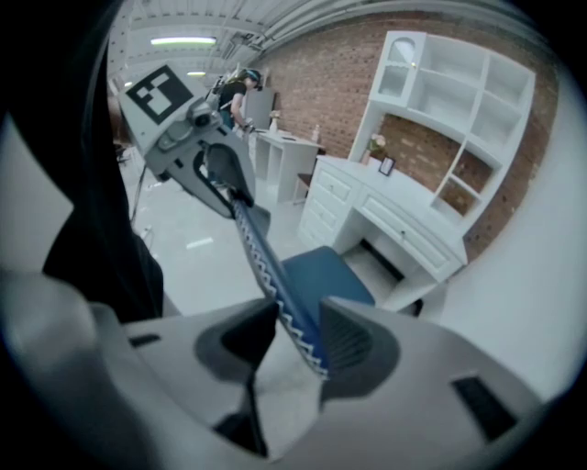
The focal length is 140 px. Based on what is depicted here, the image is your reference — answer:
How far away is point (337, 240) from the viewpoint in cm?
98.4

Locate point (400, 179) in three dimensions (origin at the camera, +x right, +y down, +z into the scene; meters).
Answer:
(0.853, -0.430, 0.955)

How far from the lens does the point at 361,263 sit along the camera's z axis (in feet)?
4.242

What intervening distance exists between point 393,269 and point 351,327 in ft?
5.060

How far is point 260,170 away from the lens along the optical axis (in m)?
2.052

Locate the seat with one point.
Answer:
(321,276)

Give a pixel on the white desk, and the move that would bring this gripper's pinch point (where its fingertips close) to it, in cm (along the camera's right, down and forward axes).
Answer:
[394,230], offset (49.3, -5.3, 50.3)

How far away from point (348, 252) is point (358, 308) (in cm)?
139.8

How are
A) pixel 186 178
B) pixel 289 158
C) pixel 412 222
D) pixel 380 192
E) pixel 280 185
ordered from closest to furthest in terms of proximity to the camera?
1. pixel 186 178
2. pixel 412 222
3. pixel 380 192
4. pixel 289 158
5. pixel 280 185

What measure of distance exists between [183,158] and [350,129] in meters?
1.660

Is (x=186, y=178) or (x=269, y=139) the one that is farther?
(x=269, y=139)

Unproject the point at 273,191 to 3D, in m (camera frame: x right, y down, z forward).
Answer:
(-0.332, -0.539, 1.817)

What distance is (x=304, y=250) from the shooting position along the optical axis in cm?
125.6

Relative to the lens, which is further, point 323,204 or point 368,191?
point 323,204

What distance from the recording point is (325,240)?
3.463ft

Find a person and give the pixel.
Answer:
(240, 93)

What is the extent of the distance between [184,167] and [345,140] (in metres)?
1.667

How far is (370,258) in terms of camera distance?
4.482ft

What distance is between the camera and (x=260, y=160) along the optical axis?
1939 millimetres

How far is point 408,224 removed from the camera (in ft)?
1.796
